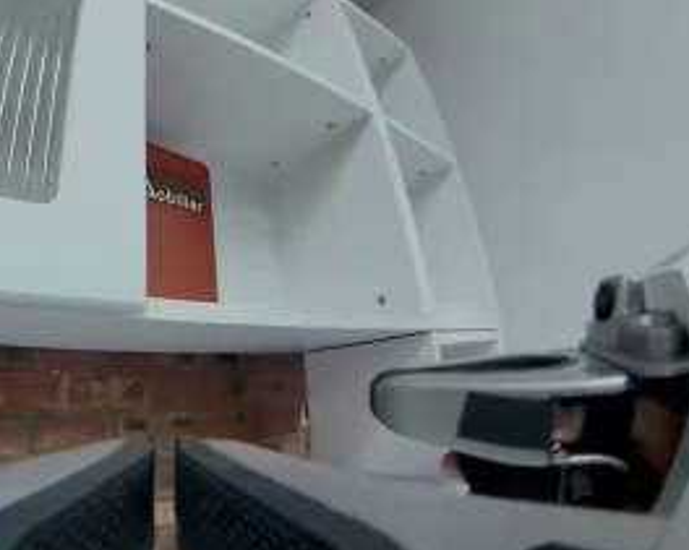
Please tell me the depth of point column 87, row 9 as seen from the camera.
It's 22.9 cm away.
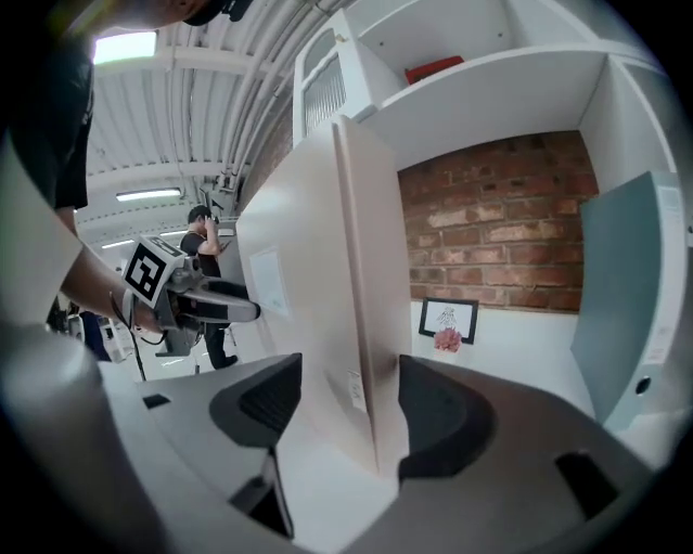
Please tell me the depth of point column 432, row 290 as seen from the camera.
It's 51.0 cm away.
